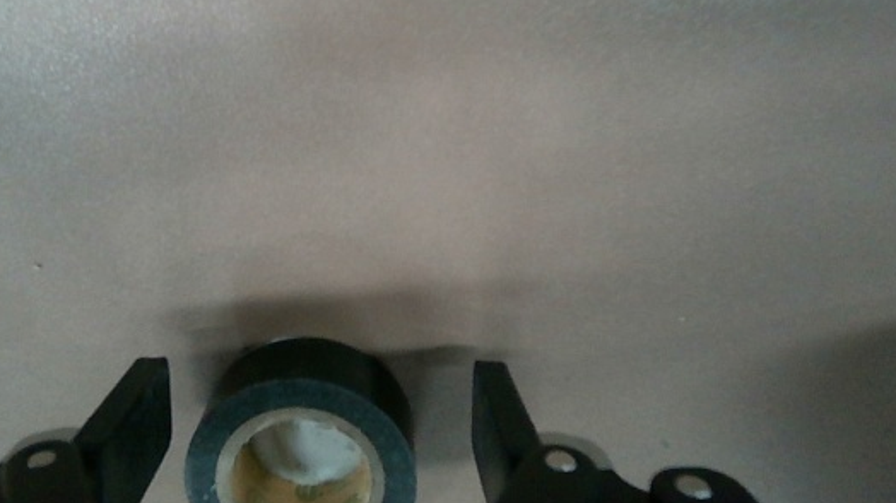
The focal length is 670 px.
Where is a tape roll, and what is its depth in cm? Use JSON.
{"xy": [300, 466], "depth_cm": 15.7}
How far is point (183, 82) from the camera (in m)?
0.140
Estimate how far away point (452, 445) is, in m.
0.157
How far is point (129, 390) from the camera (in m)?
0.138
